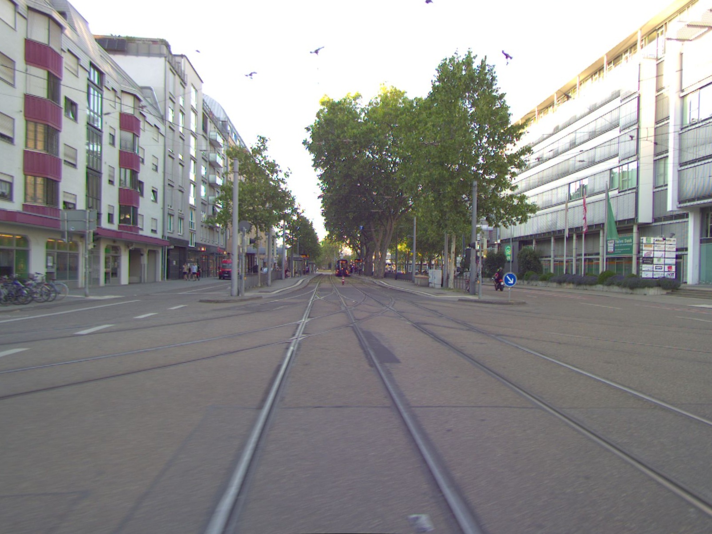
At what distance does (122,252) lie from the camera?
34.3 m

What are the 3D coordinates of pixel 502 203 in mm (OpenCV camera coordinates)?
(9845, -4128, 29610)

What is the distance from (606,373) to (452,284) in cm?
2542

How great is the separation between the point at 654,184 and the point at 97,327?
51.5m

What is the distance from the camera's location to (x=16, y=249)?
2254 centimetres

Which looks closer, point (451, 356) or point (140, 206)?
point (451, 356)

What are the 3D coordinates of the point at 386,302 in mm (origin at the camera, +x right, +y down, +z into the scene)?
(1387, 1532, 19747)

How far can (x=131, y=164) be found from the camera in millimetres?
34025

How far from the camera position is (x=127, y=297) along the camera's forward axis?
20.3 metres

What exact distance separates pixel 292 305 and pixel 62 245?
18.2 metres

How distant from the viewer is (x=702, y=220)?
39.9 metres

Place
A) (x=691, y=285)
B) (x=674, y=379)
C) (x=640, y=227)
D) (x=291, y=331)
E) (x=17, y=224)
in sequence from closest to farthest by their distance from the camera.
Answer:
(x=674, y=379) → (x=291, y=331) → (x=17, y=224) → (x=691, y=285) → (x=640, y=227)

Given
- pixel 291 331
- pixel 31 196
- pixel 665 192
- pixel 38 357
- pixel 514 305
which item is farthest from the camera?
pixel 665 192

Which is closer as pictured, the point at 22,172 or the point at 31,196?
the point at 22,172

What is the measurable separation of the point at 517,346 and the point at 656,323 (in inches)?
306

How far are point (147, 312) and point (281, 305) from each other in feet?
16.5

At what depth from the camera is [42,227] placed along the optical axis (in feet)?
80.1

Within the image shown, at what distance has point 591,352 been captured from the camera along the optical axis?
865 centimetres

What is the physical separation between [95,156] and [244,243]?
1598 cm

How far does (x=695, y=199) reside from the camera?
37767 millimetres

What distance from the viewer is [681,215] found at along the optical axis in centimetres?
4159

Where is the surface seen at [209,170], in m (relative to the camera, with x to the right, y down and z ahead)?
(-20.39, -12.89, 60.70)

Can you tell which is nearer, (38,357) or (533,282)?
(38,357)
